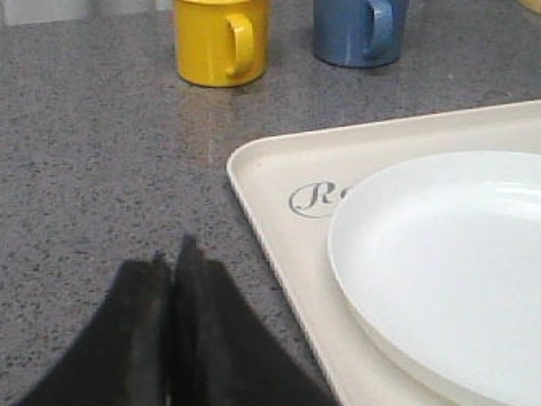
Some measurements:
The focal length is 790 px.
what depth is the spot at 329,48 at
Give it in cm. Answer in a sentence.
Seen from the camera, the spot at 329,48 lies at a depth of 60.7 cm.

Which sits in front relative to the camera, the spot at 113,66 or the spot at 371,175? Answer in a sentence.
Of the two, the spot at 113,66 and the spot at 371,175, the one nearest the camera is the spot at 371,175.

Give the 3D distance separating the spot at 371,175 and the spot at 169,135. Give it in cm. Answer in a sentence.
The 3D distance between the spot at 371,175 and the spot at 169,135 comes to 14.8 cm.

